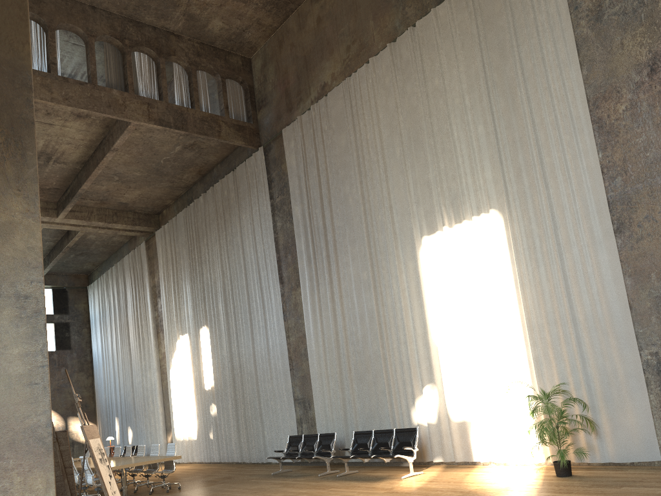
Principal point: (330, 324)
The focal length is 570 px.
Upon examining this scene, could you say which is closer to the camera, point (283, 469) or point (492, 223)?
point (492, 223)

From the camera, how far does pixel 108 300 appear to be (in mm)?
25728

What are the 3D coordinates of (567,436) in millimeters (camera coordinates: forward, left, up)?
(8177, -3420, -1607)

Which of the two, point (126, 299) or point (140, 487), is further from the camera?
point (126, 299)

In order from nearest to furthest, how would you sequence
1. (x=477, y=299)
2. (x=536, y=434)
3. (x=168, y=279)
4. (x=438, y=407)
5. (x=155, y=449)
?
1. (x=536, y=434)
2. (x=477, y=299)
3. (x=438, y=407)
4. (x=155, y=449)
5. (x=168, y=279)

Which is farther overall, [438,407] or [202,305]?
[202,305]

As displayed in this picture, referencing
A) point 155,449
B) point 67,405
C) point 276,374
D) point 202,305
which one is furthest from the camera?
point 67,405

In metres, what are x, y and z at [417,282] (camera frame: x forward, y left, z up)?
(11.34, -1.74, 0.84)

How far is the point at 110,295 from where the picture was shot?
2560cm

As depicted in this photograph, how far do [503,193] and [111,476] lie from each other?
7.63 meters

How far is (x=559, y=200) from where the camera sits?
29.5 feet

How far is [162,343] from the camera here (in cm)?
2153

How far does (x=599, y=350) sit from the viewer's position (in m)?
8.53

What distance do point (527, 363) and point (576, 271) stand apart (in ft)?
5.63

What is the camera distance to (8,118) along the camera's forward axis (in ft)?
17.7

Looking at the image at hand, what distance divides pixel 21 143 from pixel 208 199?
12998 mm

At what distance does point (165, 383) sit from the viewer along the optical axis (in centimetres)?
2133

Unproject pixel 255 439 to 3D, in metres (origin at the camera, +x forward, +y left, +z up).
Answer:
(16.13, 2.12, -3.26)

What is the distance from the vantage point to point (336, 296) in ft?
43.7

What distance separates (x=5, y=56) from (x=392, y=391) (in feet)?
28.5

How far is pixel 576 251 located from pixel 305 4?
997 cm

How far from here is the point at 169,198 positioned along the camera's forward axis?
20.2m

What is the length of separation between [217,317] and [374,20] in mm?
9469
